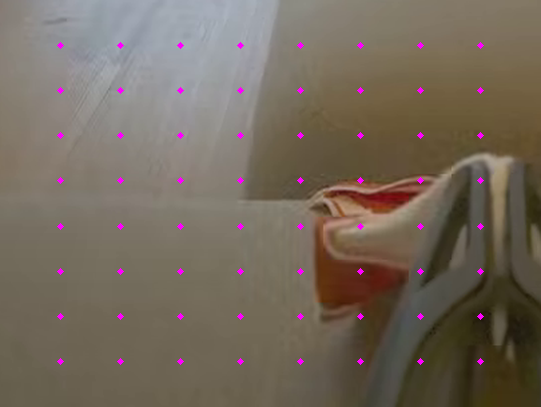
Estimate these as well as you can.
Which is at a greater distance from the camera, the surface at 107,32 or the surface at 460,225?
the surface at 107,32

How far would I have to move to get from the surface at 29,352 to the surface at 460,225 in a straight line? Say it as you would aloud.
twenty-four centimetres

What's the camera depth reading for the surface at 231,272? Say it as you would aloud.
thirty-three centimetres

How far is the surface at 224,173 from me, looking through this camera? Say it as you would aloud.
one hundred one centimetres

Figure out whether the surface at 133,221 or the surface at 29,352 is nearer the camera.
the surface at 29,352

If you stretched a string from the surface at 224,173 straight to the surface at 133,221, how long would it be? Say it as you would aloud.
sixty-four centimetres

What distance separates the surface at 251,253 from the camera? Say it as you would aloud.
thirty-four centimetres

